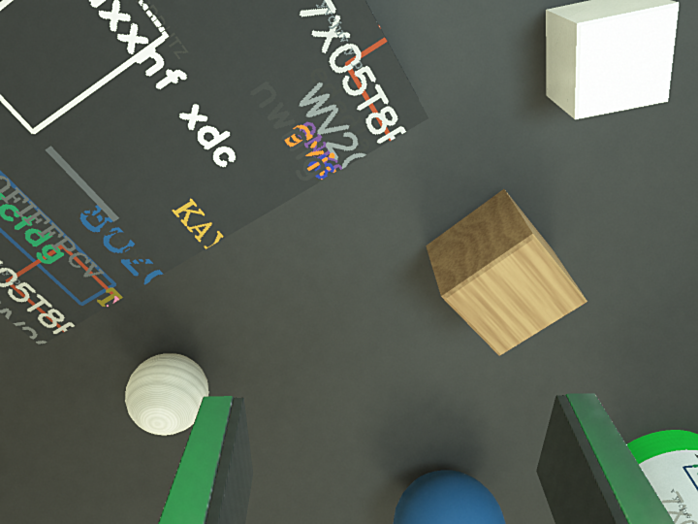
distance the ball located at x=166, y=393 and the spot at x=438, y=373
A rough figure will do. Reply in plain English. The straight-line distance between the ball located at x=166, y=393 and the spot at x=438, y=373 is 14 centimeters.
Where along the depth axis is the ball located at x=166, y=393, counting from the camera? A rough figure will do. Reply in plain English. Seen from the camera, the ball located at x=166, y=393 lies at a depth of 26 centimeters.
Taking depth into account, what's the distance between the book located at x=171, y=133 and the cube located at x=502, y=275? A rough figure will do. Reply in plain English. Measured point to point, the book located at x=171, y=133 and the cube located at x=502, y=275 are 14 centimeters apart.
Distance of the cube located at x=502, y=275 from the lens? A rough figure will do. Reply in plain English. Looking through the camera, the cube located at x=502, y=275 is about 22 centimeters away.
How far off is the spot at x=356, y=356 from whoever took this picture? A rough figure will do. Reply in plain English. In this image, the depth of the spot at x=356, y=356 is roughly 30 centimeters.
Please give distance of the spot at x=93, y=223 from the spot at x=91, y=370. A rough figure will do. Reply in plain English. The direct distance between the spot at x=93, y=223 and the spot at x=91, y=370 works out to 11 centimeters.
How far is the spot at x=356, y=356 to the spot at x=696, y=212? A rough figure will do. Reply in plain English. Going straight from the spot at x=356, y=356 to the spot at x=696, y=212 covers 18 centimeters.
